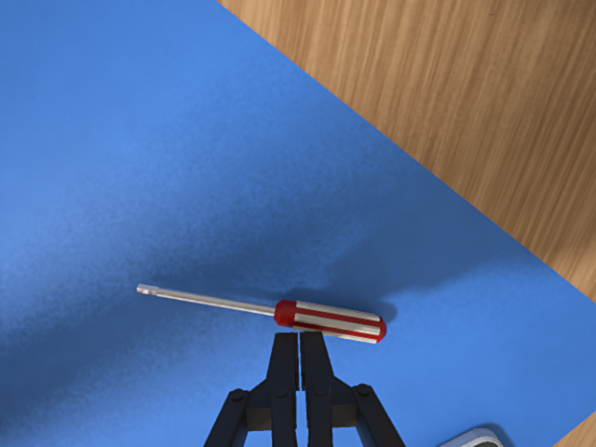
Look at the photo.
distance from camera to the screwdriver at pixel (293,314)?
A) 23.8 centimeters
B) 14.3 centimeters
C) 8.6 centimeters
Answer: B
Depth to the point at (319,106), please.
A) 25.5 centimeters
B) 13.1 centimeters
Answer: B
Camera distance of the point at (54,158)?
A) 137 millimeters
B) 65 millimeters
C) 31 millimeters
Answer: A
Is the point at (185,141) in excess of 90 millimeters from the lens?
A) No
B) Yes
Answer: B
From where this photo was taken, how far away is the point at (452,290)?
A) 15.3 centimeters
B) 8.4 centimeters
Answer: A
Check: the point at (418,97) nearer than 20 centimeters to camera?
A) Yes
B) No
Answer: A
